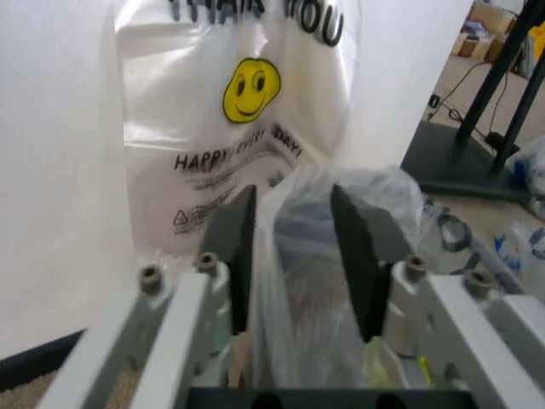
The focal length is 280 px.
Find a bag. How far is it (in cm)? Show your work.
Location: (237, 89)
Edges: (124, 127), (344, 127)
Apparent span = 344 − 124 = 220 px
True span ≈ 25.7 cm
Depth = focal length × true span ÷ apparent span = 280 × 25.7 ÷ 220 = 32.7 cm
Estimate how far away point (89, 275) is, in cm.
38.8
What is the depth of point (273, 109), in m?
0.402
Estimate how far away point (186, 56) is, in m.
0.279
